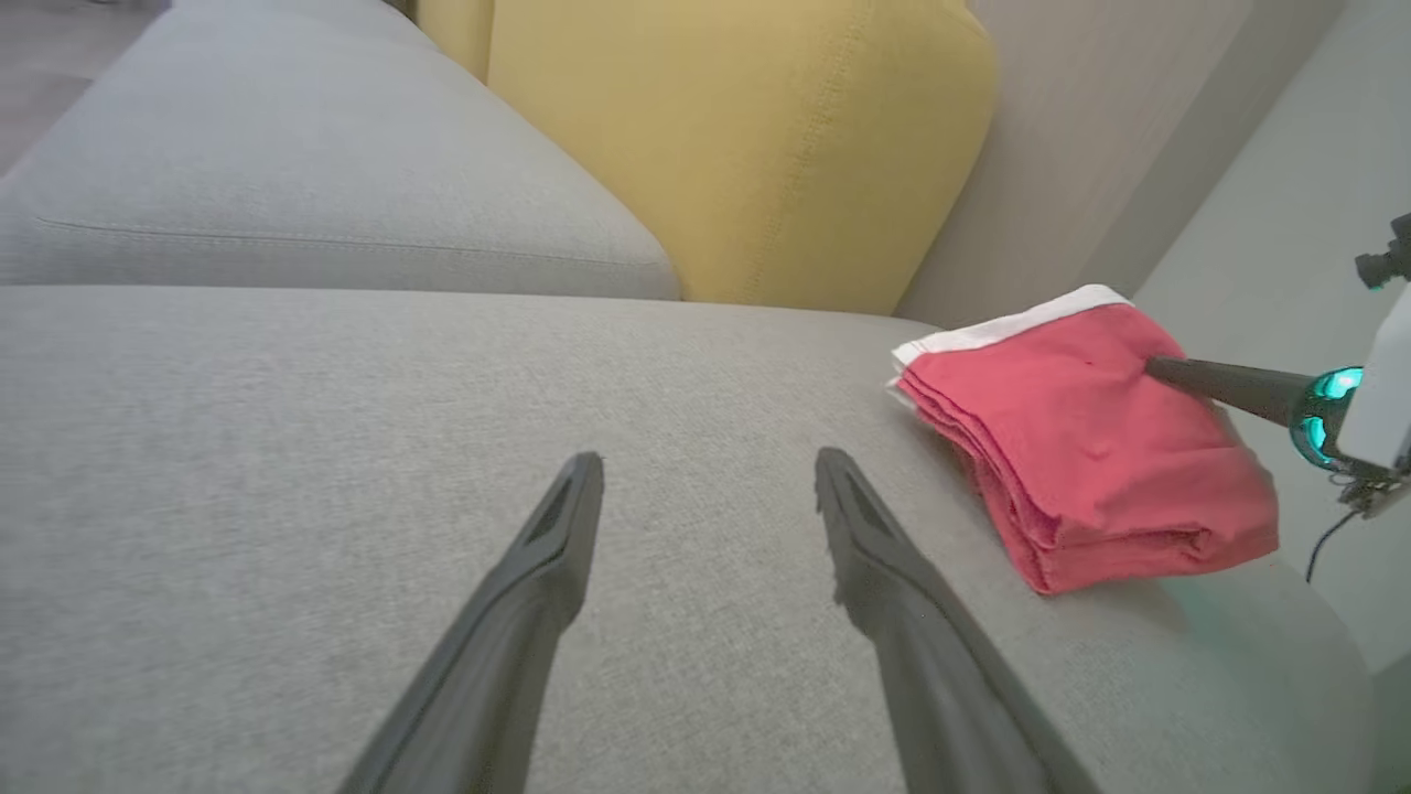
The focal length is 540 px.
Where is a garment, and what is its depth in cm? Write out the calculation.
Location: (1119, 478)
Edge pixels: (1002, 317), (1178, 574)
Apparent size = sqrt((1178 - 1002)^2 + (574 - 317)^2) = 311 px
Physical size ≈ 16.1 cm
Depth = focal length * physical size / apparent size = 540 * 16.1 / 311 = 28.0 cm
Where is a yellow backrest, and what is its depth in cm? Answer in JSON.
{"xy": [776, 119], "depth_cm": 54.4}
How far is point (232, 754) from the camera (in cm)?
11.2
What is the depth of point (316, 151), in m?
0.454
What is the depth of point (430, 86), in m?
0.804
